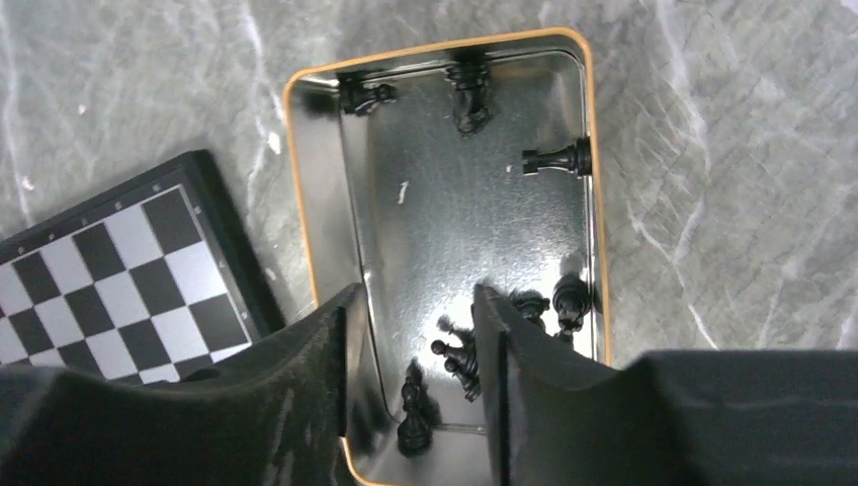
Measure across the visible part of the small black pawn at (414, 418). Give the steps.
Real span: about 3.7 cm
Edge pixels: (414, 383), (414, 455)
Span in the image = 455 - 383 = 72 px
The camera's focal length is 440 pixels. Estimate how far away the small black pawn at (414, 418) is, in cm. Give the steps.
Depth = focal length * real span / span in the image = 440 * 3.7 / 72 = 22.6 cm
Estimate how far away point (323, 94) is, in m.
0.196
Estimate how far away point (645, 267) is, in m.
0.200
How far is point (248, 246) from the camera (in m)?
0.251
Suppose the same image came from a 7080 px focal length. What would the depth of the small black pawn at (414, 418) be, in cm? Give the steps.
Depth = focal length * real span / span in the image = 7080 * 3.7 / 72 = 363.8 cm
